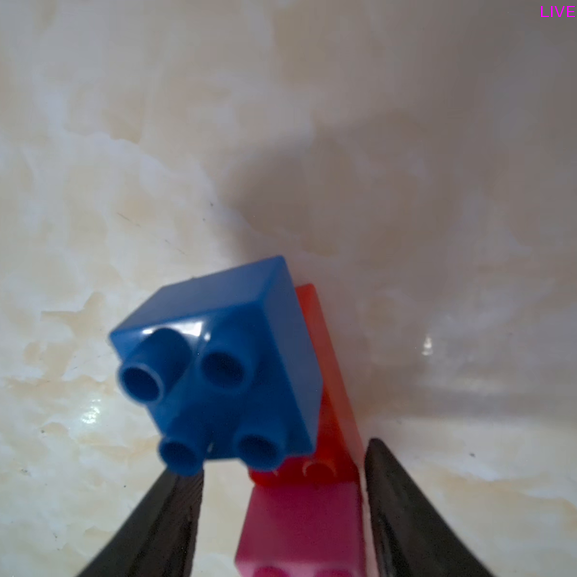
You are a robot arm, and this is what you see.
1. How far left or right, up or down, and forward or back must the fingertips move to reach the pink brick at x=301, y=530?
5 mm right, 7 mm down, 13 mm back
